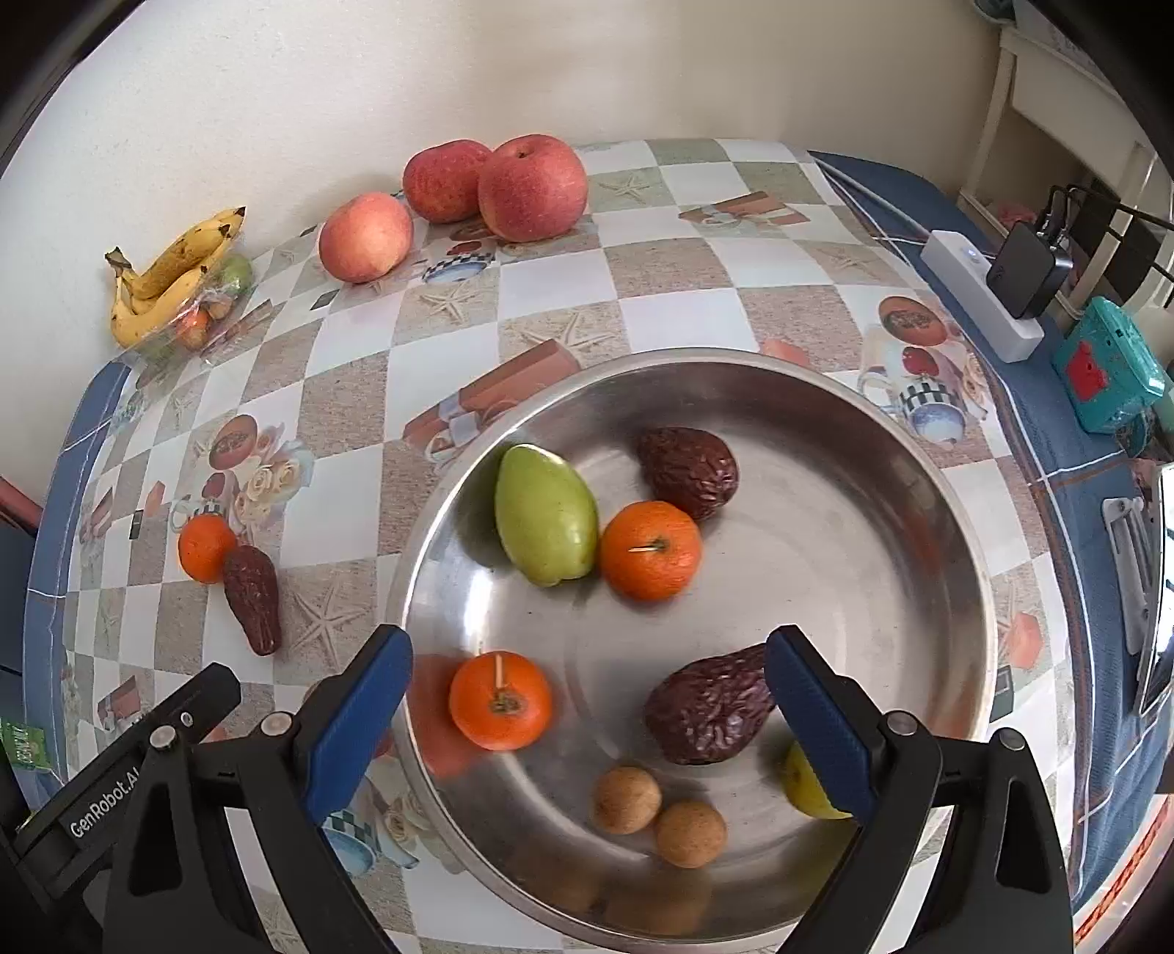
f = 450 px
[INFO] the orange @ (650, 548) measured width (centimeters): 3.4
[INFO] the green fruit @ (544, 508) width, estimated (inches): 1.4
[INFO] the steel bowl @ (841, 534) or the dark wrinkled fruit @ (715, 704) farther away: steel bowl
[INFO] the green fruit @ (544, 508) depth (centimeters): 15.2
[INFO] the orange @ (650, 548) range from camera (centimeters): 14.9
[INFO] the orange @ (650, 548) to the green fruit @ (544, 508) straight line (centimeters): 3.8
